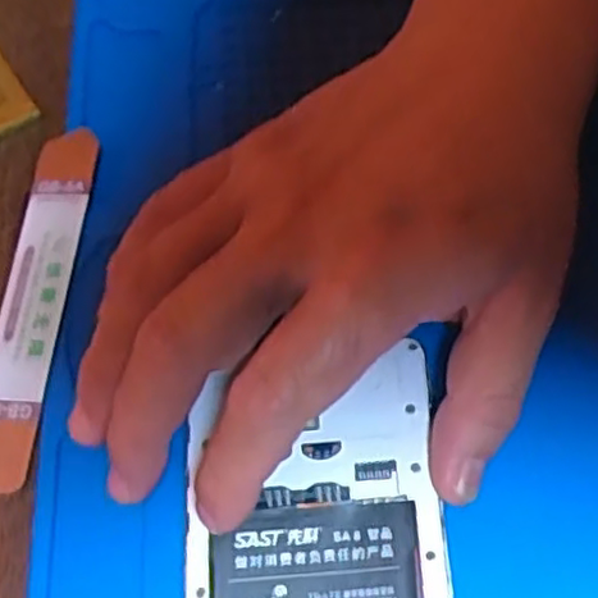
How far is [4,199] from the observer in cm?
28.8

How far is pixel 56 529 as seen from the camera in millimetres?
238

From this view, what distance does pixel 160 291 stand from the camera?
22.5 centimetres

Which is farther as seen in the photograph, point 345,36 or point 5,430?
point 345,36

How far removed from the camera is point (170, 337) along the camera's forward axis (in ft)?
0.695

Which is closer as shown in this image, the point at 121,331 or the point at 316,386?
the point at 316,386

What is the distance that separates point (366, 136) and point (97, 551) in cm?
13.4

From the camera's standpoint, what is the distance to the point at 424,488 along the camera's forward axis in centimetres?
22.6

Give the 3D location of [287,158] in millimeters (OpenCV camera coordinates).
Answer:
(-3, -37, 224)

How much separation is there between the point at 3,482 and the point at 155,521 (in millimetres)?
47

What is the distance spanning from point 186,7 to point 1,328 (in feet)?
0.438

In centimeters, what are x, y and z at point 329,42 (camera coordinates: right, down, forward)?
(1.2, -9.3, 30.4)

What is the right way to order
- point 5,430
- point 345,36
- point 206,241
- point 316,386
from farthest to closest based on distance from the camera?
point 345,36, point 5,430, point 206,241, point 316,386

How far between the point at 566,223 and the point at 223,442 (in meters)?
0.112

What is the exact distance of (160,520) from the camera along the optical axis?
233 mm

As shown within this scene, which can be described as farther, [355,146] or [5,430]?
[5,430]

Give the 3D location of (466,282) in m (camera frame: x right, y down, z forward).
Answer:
(0.043, -0.004, 0.211)

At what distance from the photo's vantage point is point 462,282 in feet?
0.693

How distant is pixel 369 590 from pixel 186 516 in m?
0.054

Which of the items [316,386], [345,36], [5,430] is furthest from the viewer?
[345,36]

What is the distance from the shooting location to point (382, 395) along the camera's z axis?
23.7 centimetres

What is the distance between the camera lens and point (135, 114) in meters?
0.296

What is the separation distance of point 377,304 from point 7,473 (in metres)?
0.120
